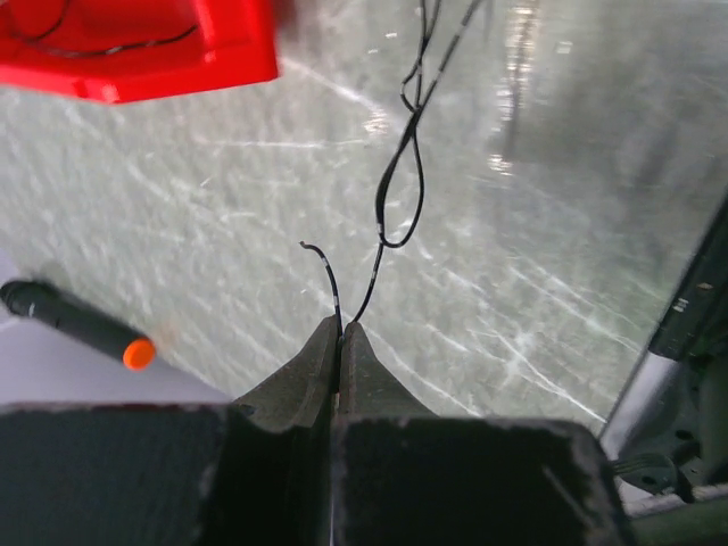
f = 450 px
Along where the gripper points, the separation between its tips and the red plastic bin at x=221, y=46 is 97 millimeters.
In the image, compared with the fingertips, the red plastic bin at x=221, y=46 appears higher.
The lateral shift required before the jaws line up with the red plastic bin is 51 millimeters to the left.
